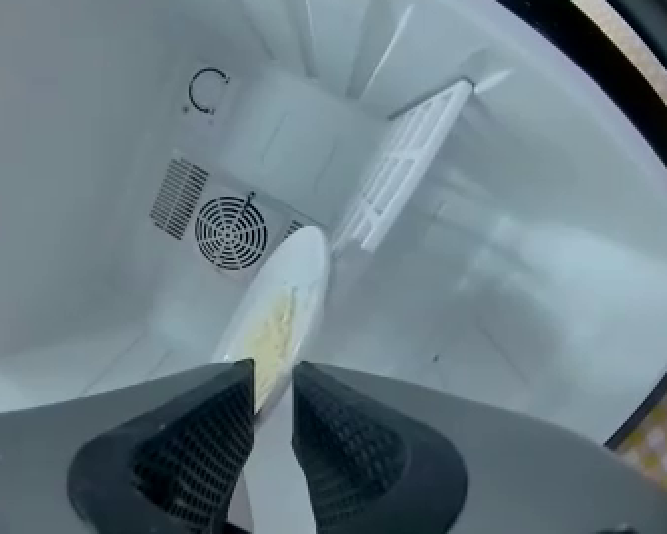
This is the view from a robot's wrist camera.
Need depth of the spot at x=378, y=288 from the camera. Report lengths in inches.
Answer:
13 inches
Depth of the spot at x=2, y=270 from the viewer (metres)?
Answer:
0.16 metres
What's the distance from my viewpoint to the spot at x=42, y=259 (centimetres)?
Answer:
20 centimetres
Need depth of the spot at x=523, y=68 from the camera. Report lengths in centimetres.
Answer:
8 centimetres
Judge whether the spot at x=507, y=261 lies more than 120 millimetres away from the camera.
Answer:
yes
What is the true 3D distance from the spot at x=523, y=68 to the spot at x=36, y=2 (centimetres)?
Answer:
24 centimetres
